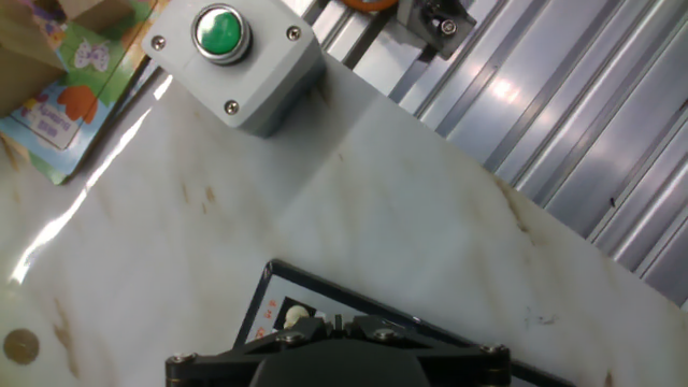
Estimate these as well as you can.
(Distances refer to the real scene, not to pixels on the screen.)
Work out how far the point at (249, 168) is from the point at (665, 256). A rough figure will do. 29 cm.
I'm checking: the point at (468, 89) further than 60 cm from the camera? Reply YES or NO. NO.
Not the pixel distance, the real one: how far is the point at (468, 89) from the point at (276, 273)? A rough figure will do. 18 cm.
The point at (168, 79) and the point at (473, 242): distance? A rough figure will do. 24 cm.
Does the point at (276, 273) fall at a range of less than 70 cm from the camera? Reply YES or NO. YES.
